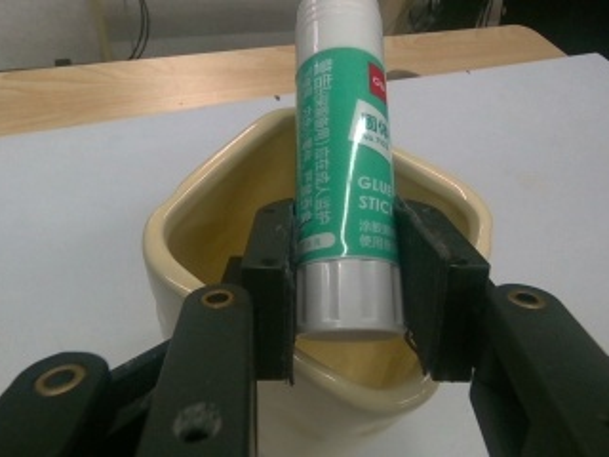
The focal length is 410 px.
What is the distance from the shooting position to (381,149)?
0.088m

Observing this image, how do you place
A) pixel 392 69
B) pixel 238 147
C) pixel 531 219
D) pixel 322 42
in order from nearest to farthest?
1. pixel 322 42
2. pixel 238 147
3. pixel 531 219
4. pixel 392 69

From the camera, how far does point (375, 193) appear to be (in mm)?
83

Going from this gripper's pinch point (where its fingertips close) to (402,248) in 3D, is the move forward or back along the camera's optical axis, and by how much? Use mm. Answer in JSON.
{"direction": "back", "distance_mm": 28}

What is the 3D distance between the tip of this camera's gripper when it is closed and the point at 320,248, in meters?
0.033

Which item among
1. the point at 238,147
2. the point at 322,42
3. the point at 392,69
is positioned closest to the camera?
the point at 322,42

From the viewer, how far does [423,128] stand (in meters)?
0.335

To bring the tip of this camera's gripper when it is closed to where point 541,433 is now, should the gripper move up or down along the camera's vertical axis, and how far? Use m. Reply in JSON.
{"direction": "down", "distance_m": 0.024}

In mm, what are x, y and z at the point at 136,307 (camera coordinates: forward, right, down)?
(205, -84, 39)

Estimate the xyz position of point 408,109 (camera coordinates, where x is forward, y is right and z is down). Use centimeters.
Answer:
(34.7, 8.7, -10.0)

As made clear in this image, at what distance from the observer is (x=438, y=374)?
74 millimetres

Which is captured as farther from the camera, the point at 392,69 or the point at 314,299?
the point at 392,69

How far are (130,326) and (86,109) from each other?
195 millimetres

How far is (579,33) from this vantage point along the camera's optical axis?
1.023 metres

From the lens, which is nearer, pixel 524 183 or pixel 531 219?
pixel 531 219

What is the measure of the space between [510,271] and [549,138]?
0.539ft

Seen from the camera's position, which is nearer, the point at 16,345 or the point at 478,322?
the point at 478,322

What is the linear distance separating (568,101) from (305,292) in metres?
0.428

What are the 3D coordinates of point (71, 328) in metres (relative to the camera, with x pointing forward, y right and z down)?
(0.194, -0.110, 0.047)

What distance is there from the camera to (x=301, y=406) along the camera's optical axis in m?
0.085

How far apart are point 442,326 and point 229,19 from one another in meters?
1.791

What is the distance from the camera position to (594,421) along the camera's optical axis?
0.154 feet

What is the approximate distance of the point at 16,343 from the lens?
18.6cm

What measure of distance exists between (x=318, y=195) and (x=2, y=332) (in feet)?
0.604

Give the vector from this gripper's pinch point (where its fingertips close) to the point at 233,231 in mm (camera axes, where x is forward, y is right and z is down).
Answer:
(46, -37, -1)

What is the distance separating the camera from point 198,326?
0.063m

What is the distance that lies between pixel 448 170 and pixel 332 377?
261 mm
